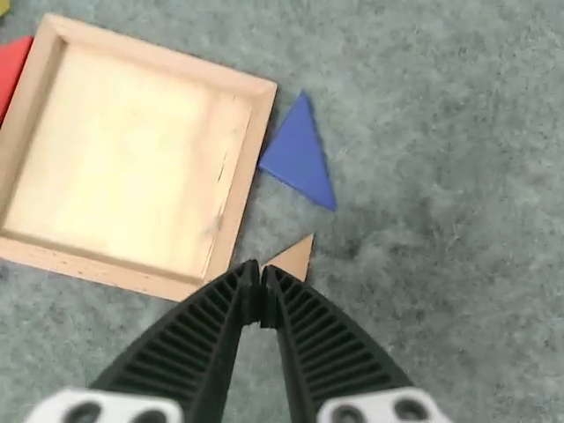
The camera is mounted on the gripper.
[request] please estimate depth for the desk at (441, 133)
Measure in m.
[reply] 0.232m.
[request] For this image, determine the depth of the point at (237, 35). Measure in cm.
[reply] 22.0cm.
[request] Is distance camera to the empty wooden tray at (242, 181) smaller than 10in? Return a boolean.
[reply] True
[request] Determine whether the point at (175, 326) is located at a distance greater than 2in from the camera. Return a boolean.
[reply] True
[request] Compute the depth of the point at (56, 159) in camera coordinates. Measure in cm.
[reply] 19.8cm.
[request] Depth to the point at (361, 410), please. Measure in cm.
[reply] 7.1cm.
